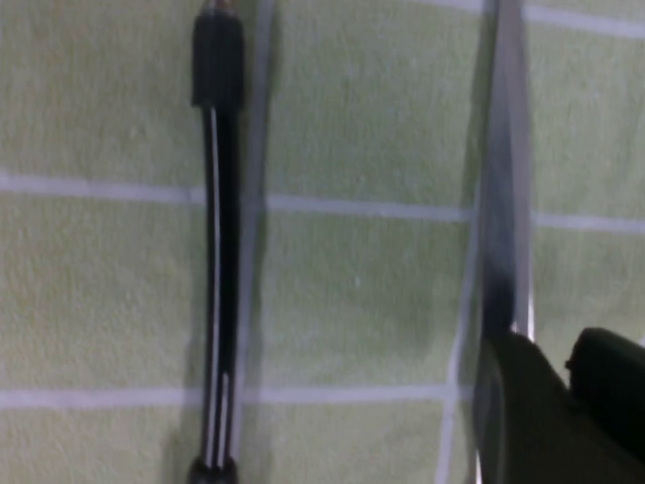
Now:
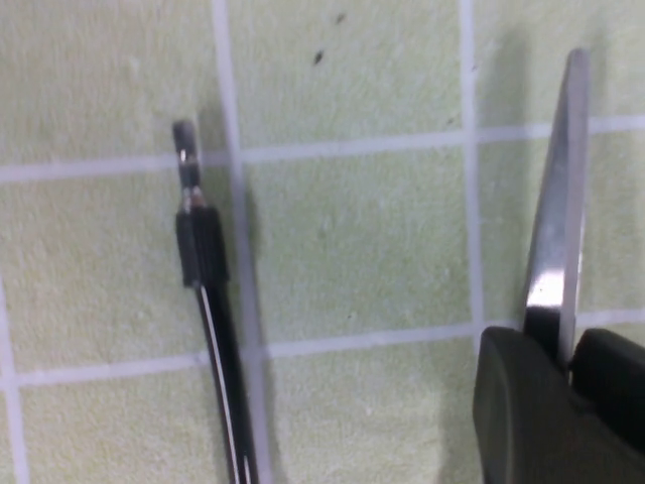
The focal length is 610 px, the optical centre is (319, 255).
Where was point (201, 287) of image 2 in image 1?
[211, 109]
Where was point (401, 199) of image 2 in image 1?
[434, 62]
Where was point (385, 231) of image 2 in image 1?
[411, 94]
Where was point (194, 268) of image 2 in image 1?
[207, 84]
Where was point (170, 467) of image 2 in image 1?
[140, 308]
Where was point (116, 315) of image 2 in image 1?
[105, 126]
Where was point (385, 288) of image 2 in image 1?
[399, 156]
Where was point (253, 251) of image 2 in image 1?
[270, 86]
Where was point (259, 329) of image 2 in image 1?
[262, 174]
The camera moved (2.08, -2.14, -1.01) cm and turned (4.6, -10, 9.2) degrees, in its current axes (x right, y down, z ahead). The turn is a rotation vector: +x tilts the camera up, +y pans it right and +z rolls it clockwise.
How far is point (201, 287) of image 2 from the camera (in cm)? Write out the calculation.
Same point in image 1: (211, 109)
Lens distortion: small
With the camera's turn undone = (211, 109) rotated by (-4.6, 10, -9.2) degrees = (302, 172)
Shift in y = 172 - 287 = -115 px
Pixels from centre = 172 - 255 = -83 px
Depth = (focal length * move down - pixels from centre * move ahead) / shift = (610 * (-2.14) - (-83) * (-1.01)) / (-115) = (-1305.4 - 83.83) / (-115) = -1389.23 / (-115) = 12.1 cm
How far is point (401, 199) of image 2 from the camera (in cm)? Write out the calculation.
Same point in image 1: (434, 62)
Lens distortion: small
With the camera's turn undone = (434, 62) rotated by (-4.6, 10, -9.2) degrees = (515, 83)
Shift in y = 83 - 199 = -116 px
Pixels from centre = 83 - 255 = -172 px
Depth = (focal length * move down - pixels from centre * move ahead) / shift = (610 * (-2.14) - (-172) * (-1.01)) / (-116) = (-1305.4 - 173.72) / (-116) = -1479.12 / (-116) = 12.8 cm
